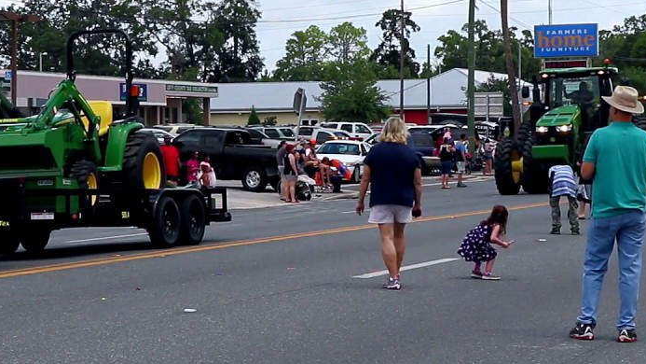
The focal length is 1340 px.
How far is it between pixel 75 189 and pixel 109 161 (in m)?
0.98

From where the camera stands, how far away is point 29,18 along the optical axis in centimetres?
4435

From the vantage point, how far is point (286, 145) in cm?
3489

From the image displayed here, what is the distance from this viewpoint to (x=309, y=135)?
51620 mm

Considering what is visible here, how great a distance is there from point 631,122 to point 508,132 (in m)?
27.6

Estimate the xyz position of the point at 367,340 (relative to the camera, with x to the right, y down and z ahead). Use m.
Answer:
(0.35, 1.22, 10.36)

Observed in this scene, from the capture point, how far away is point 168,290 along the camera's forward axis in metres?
13.3

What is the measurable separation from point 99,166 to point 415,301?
21.4ft

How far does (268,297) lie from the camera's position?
42.0 ft

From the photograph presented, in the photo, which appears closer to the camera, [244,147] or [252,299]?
[252,299]

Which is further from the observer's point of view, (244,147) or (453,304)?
(244,147)

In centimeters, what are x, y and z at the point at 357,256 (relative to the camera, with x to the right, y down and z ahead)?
(44, 95, 1713)

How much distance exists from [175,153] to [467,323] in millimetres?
9012

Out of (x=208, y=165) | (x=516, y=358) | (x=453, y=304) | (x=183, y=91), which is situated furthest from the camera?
(x=183, y=91)

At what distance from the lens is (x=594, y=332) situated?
10.7m

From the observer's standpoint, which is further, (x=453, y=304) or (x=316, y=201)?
(x=316, y=201)

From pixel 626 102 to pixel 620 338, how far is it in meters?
1.81

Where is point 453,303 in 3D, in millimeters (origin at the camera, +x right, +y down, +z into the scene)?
(1223, 1139, 12556)

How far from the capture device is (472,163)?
50.9 meters

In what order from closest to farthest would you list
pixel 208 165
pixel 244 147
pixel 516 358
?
pixel 516 358 < pixel 208 165 < pixel 244 147

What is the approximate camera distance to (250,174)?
38.5 meters

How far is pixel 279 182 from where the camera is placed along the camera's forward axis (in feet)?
126

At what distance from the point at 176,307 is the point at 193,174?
16591 mm
